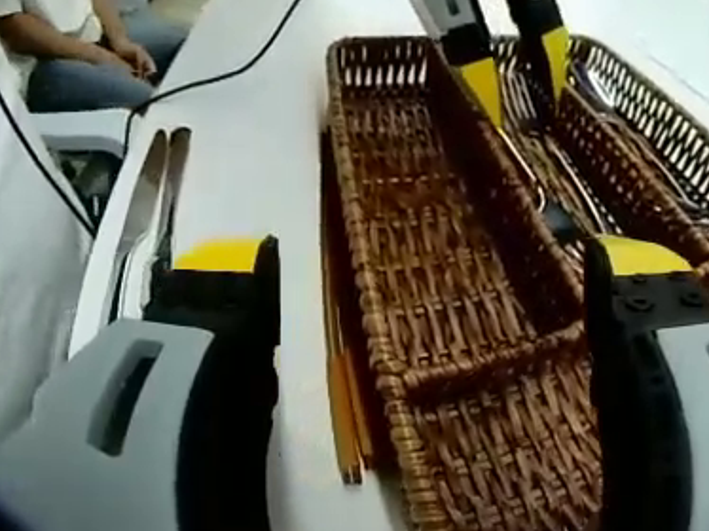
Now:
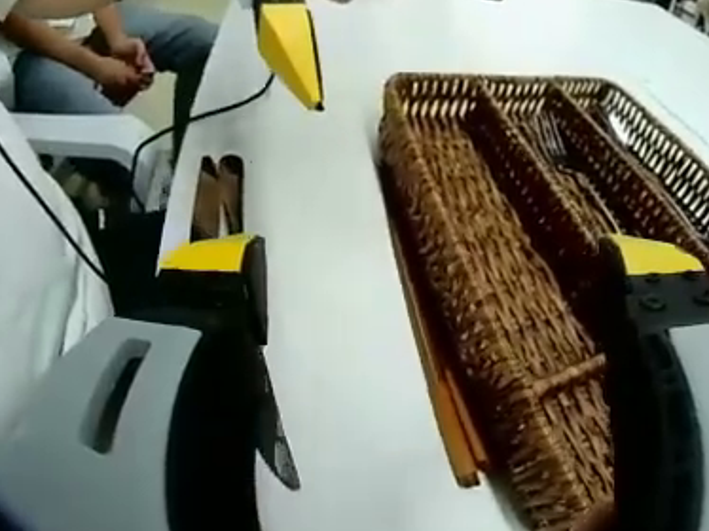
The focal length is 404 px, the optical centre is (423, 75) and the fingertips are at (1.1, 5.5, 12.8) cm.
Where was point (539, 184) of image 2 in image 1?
[489, 151]
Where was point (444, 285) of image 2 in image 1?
[360, 258]
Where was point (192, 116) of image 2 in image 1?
[158, 94]
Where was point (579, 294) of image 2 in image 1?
[525, 273]
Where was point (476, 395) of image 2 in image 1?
[370, 378]
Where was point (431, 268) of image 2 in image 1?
[352, 239]
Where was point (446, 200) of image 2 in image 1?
[383, 166]
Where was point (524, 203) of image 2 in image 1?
[472, 171]
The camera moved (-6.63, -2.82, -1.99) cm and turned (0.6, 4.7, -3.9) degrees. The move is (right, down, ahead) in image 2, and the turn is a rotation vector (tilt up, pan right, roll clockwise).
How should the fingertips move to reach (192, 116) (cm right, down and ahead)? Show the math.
In image 1: (158, 94)
Lens distortion: too large to triangulate
Estimated depth ≈ 29.9 cm
Right of the camera ≈ -19.5 cm
Down from the camera ≈ 3.5 cm
From the fingertips = (right, down, depth) - fingertips = (-19.5, 3.5, 29.9) - (1.1, 5.5, 12.8) = (-20.6, -2.0, 17.1) cm
Would the fingertips close on that exact spot? no
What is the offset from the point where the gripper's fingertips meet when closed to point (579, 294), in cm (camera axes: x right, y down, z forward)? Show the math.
In image 1: (525, 273)
Lens distortion: too large to triangulate
Estimated depth ≈ 20.3 cm
Right of the camera ≈ 9.3 cm
Down from the camera ≈ 13.2 cm
From the fingertips = (right, down, depth) - fingertips = (9.3, 13.2, 20.3) - (1.1, 5.5, 12.8) = (8.2, 7.7, 7.5) cm
Would the fingertips close on that exact spot? no
